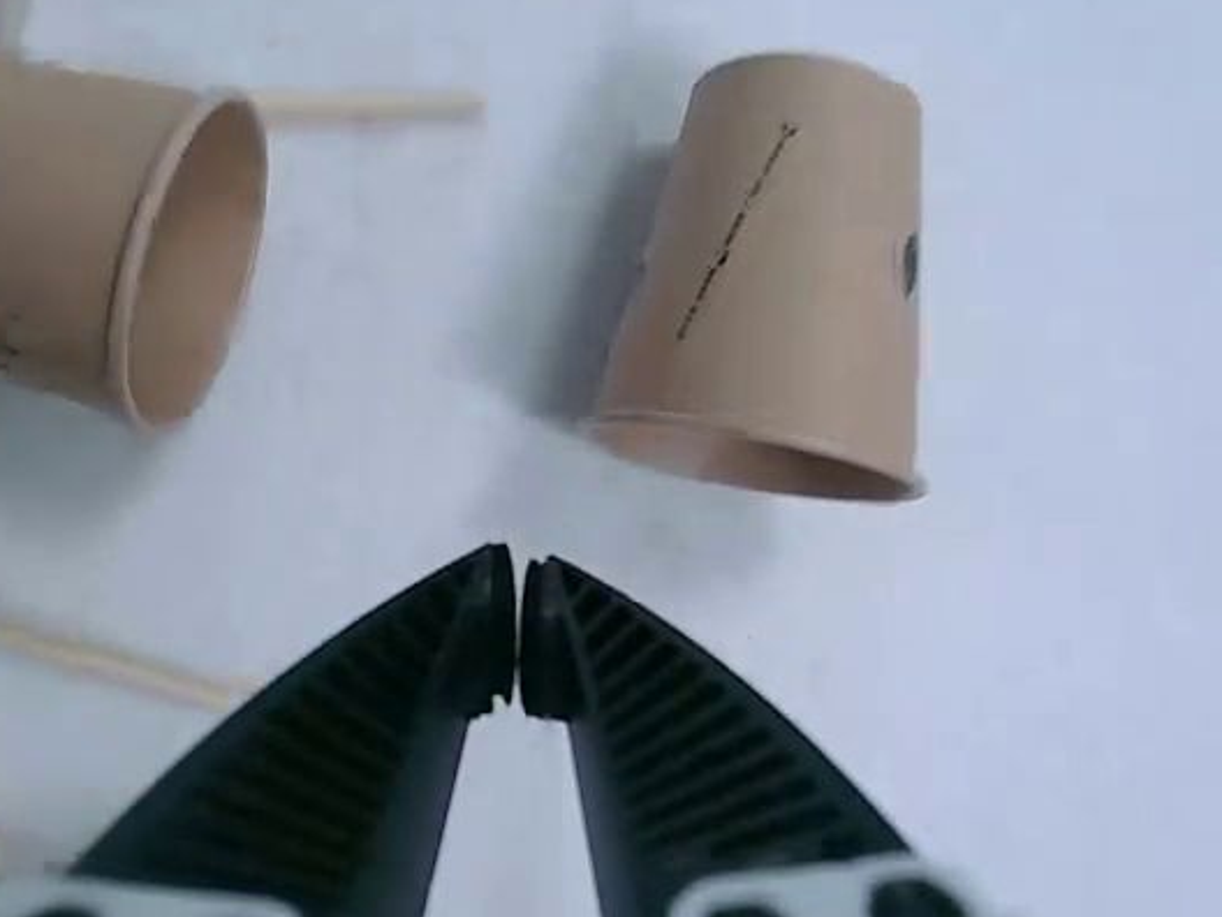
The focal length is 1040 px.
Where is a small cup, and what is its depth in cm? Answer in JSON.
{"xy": [771, 281], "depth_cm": 20.1}
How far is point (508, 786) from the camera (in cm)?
25.7
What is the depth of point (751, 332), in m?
0.199
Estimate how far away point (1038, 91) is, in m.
0.281
